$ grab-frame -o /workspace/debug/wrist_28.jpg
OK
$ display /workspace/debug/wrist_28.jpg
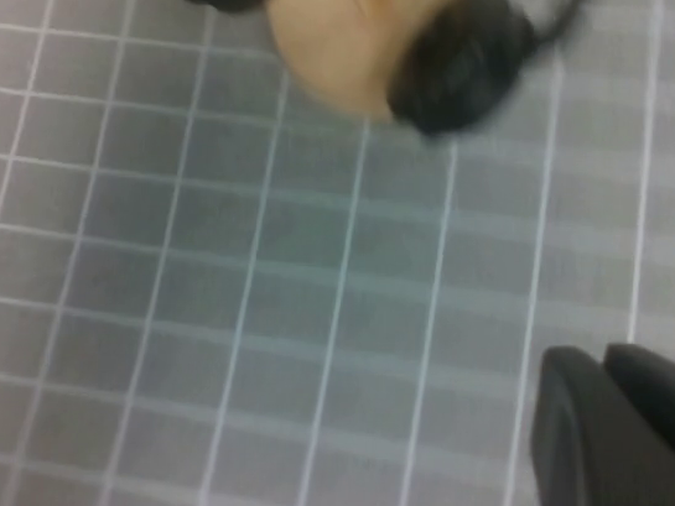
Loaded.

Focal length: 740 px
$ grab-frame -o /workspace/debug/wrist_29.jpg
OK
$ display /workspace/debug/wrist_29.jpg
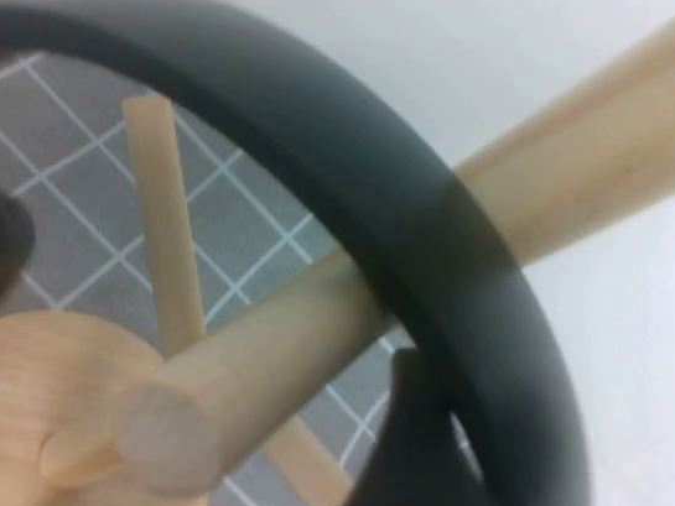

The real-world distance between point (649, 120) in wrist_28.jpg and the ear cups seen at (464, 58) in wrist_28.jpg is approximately fourteen centimetres.
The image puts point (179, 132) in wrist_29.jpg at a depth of forty centimetres.
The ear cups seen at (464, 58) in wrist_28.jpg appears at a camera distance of thirty-three centimetres.
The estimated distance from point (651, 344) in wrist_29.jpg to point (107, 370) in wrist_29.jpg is twenty-six centimetres.
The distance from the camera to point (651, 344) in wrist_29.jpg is thirty-eight centimetres.
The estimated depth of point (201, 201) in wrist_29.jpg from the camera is thirty-nine centimetres.
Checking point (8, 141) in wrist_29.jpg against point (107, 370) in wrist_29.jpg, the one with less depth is point (107, 370) in wrist_29.jpg.
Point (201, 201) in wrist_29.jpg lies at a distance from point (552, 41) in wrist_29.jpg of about eighteen centimetres.
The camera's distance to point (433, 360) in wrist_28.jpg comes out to thirty-eight centimetres.
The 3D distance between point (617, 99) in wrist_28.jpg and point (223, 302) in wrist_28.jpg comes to twenty-four centimetres.
